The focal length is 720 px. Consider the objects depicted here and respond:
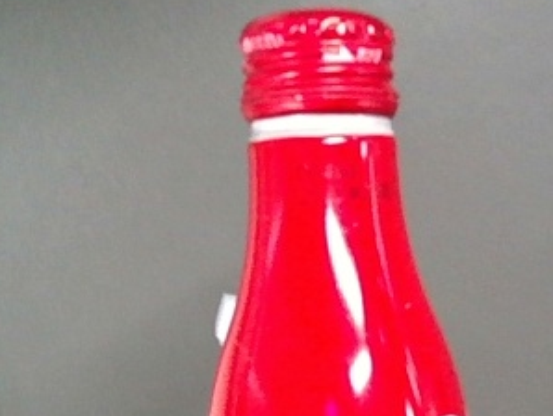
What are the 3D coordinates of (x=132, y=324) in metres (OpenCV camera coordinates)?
(-0.085, 0.070, 0.438)

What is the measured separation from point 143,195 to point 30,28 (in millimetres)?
105

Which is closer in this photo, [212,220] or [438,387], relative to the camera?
[438,387]

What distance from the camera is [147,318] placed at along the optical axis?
0.437 metres

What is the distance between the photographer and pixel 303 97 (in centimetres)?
12.3

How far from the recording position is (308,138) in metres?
0.123

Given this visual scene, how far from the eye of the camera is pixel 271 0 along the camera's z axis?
41.9cm

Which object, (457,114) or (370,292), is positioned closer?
(370,292)

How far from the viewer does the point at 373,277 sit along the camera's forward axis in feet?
0.393

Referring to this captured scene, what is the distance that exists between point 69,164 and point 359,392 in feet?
1.130

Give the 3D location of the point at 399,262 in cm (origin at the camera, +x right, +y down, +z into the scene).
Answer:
(2.1, 0.9, 12.3)

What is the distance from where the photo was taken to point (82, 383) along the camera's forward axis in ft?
1.448

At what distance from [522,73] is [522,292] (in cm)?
13.4

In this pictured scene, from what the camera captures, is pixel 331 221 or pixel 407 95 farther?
pixel 407 95

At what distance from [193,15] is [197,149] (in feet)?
0.238

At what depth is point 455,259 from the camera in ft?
1.417

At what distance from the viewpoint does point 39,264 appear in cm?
43.5

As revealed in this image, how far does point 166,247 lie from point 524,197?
217 millimetres

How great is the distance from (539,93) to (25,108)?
0.963 feet

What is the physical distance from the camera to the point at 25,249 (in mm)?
434

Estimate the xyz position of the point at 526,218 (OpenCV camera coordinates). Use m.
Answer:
(0.154, 0.005, 0.429)
